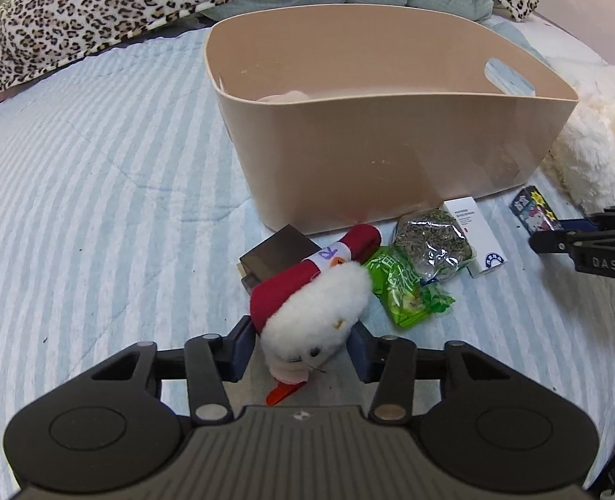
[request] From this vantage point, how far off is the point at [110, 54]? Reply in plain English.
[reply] The camera is separated from the point at [110, 54] by 42.3cm.
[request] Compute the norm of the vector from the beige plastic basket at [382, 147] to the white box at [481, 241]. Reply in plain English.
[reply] The beige plastic basket at [382, 147] and the white box at [481, 241] sit about 11.1cm from each other.
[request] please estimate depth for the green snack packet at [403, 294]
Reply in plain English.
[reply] Judging by eye, the green snack packet at [403, 294] is 17.3cm from the camera.
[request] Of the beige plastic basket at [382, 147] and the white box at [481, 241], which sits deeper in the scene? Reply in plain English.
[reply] Given the beige plastic basket at [382, 147] and the white box at [481, 241], the farther one from the lens is the white box.
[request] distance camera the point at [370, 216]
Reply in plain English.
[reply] In this image, the depth of the point at [370, 216] is roughly 21.0cm.
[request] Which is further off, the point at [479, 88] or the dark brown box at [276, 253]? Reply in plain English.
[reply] Looking at the point at [479, 88] and the dark brown box at [276, 253], the one further back is the point at [479, 88].
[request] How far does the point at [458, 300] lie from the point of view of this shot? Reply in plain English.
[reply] The depth of the point at [458, 300] is 19.2cm.
